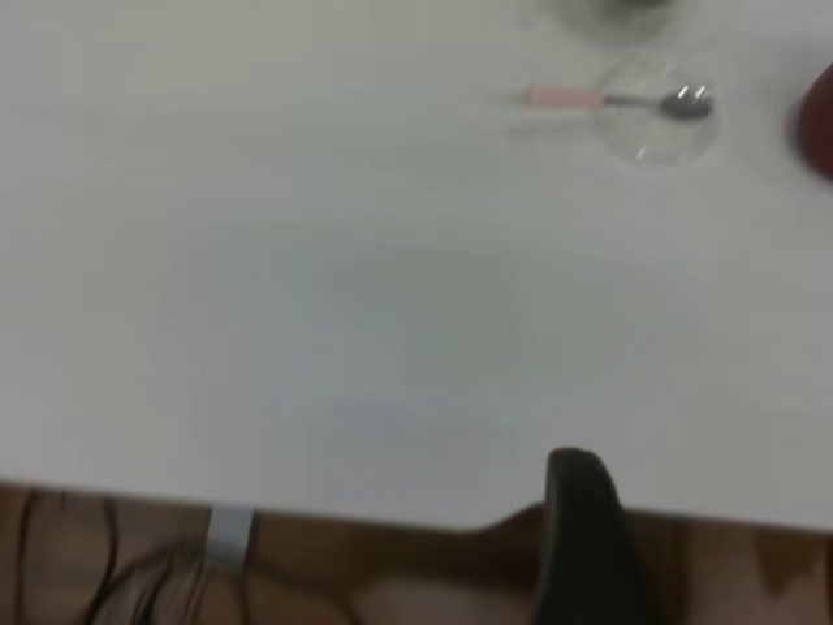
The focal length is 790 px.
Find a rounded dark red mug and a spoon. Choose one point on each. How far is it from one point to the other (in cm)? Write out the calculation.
Rounded dark red mug: at (808, 139), depth ≈ 55.1 cm
Spoon: at (690, 103), depth ≈ 56.9 cm
Difference in the image plane ≈ 8.1 cm
Depth difference = 56.9 − 55.1 = 1.8 cm
Total distance = √(difference in the image plane² + depth difference²) = √(8.1² + 1.8²) = 8.3 cm
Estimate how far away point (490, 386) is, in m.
0.491
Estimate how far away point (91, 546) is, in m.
1.234
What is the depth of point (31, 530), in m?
1.247
